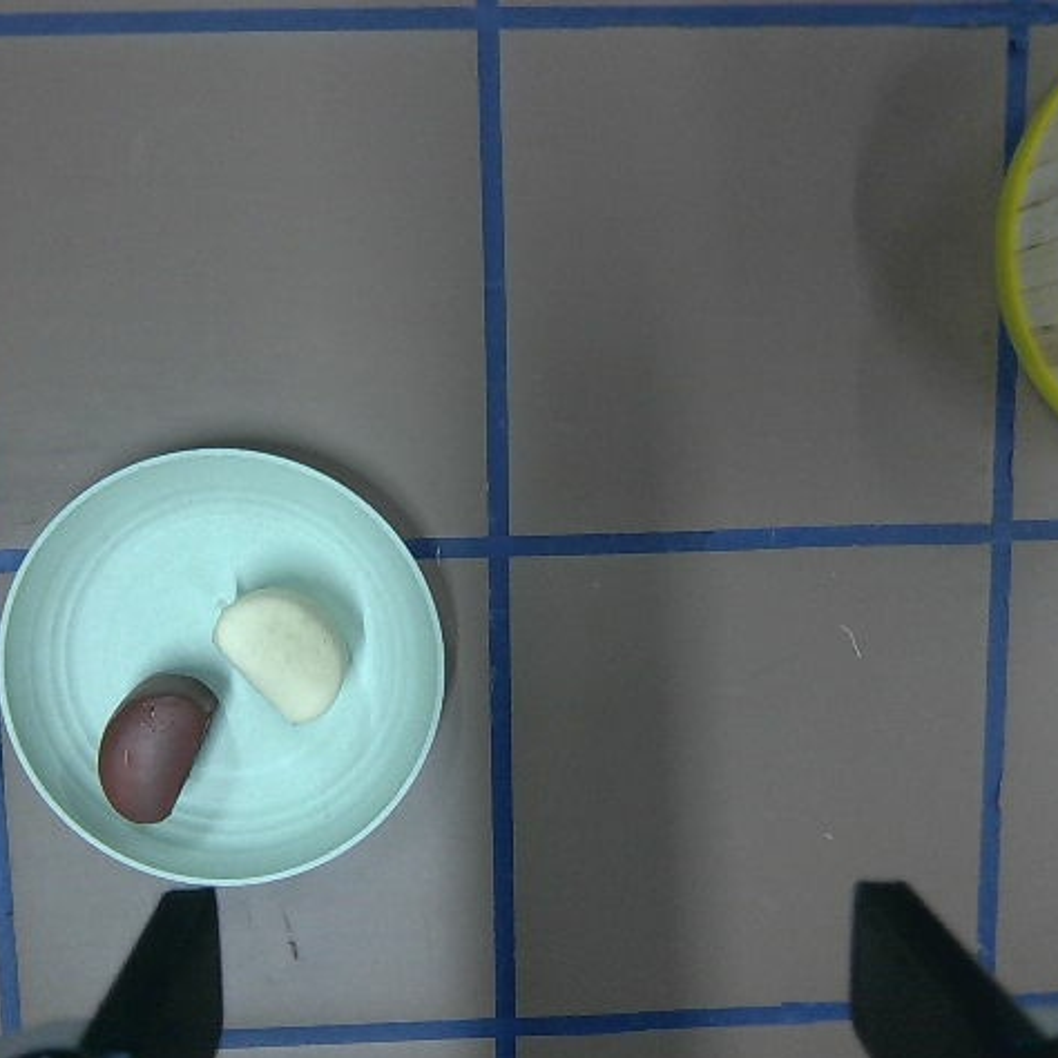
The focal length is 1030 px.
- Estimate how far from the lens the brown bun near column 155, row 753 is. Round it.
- 18 inches
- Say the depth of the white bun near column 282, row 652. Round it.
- 18 inches
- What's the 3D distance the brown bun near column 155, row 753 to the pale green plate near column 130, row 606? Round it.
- 3 inches
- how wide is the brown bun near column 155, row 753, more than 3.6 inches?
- no
